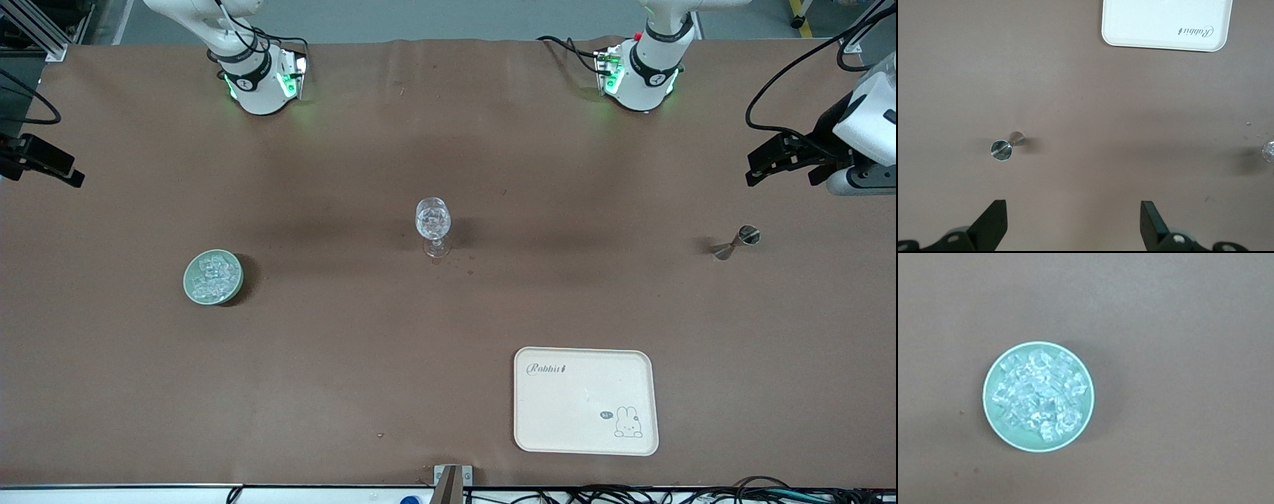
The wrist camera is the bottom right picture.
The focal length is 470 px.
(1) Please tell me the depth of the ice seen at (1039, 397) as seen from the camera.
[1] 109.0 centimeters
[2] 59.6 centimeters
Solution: 2
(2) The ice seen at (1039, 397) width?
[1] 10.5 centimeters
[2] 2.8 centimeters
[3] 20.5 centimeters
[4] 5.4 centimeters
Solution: 1
